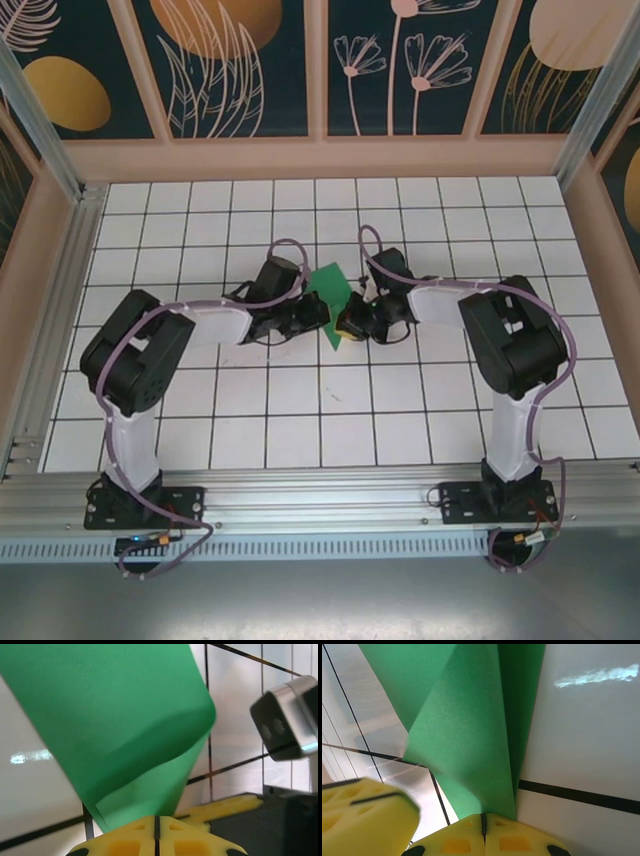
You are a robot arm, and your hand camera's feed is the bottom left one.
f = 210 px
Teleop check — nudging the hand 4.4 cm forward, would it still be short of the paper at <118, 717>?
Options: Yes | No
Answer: No
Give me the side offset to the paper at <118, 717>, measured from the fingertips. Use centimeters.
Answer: 2.0 cm to the left
